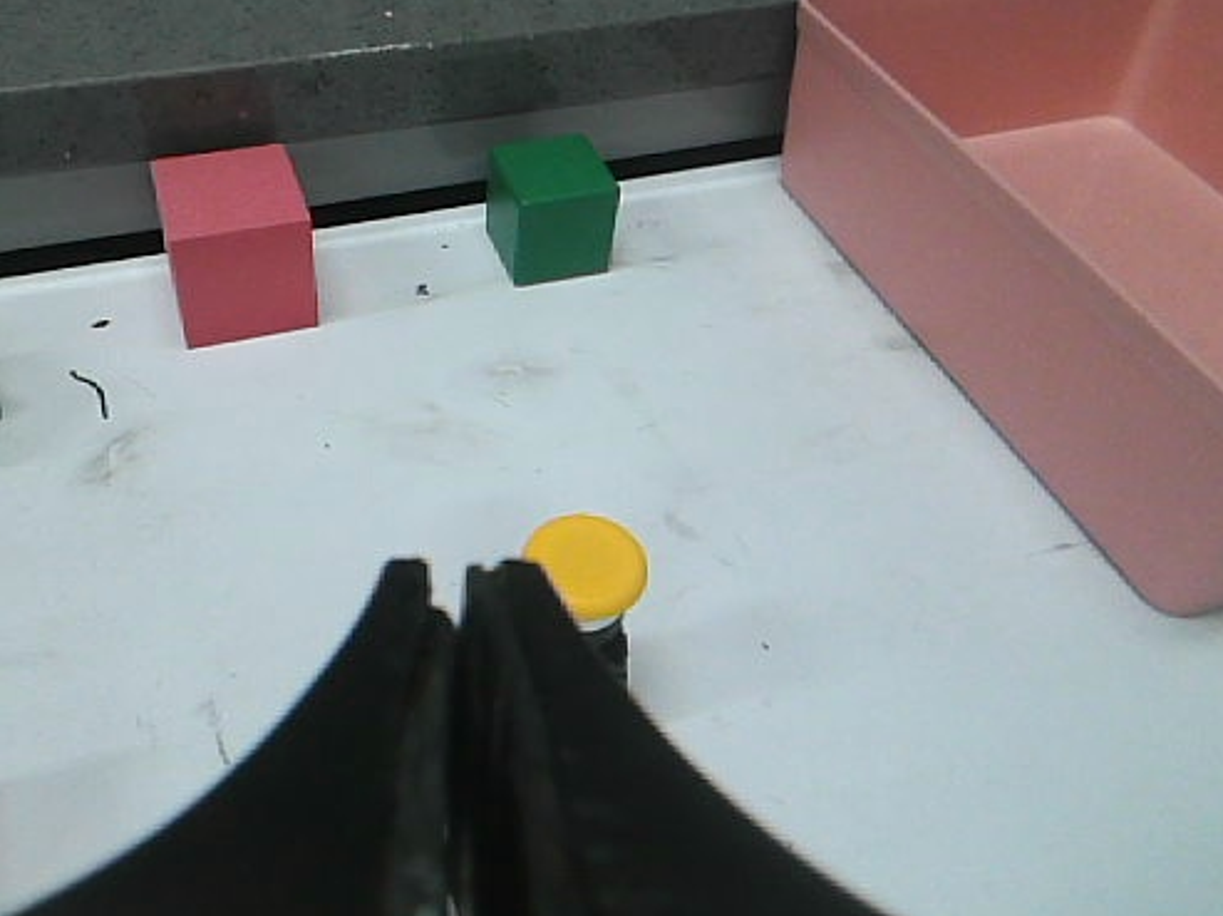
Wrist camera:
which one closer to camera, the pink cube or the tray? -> the tray
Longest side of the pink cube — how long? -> roughly 8.5 cm
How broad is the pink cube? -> roughly 6.0 cm
